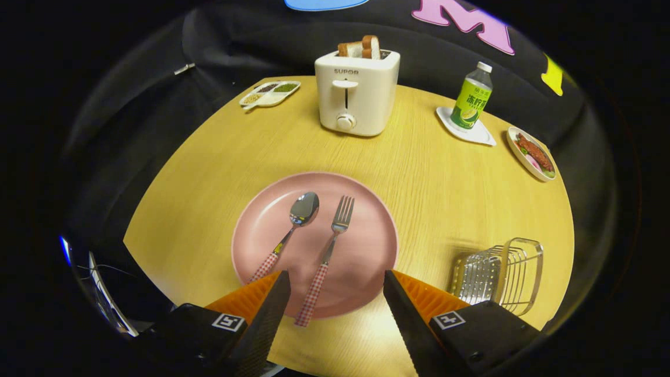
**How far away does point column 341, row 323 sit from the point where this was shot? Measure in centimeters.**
16.3 centimeters

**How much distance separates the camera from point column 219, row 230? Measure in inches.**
9.5 inches

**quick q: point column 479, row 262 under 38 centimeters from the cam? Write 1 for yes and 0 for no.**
1

